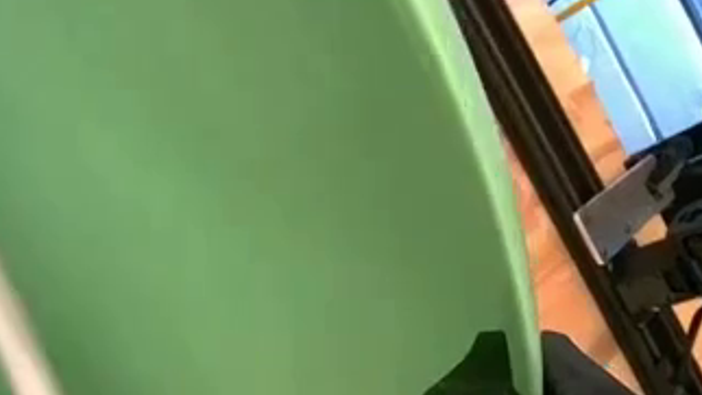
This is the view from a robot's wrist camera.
Q: I need to know which is nearer the camera, pixel (454,393) or pixel (622,252).
A: pixel (454,393)
Q: What's the camera depth reading for pixel (563,114)?
A: approx. 64.2 centimeters
Q: Which is nearer in depth, pixel (598,55) or pixel (668,22)?
A: pixel (598,55)
Q: Let me know the depth of pixel (652,18).
A: approx. 275.1 centimeters
Q: Using depth, how far is pixel (700,269) from pixel (454,393)?
A: approx. 52.6 centimeters
Q: Can you tell how far pixel (700,269) is from the camera?
A: approx. 53.1 centimeters
